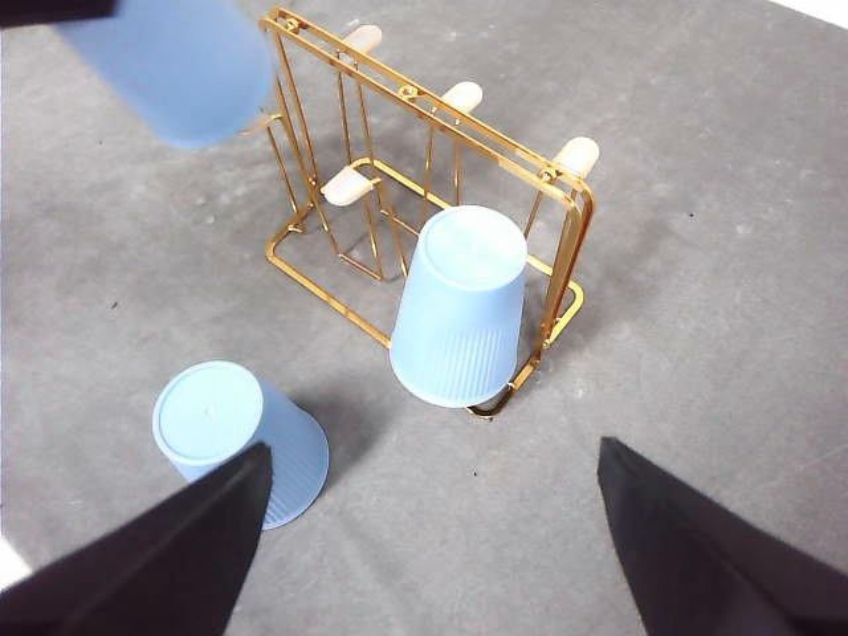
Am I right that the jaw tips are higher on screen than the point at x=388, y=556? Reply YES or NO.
YES

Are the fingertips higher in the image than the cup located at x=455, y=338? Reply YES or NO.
NO

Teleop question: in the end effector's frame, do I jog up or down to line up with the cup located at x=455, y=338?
Down

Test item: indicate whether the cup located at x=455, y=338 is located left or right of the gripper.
Right

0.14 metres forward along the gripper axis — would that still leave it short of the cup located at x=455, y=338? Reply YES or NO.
YES

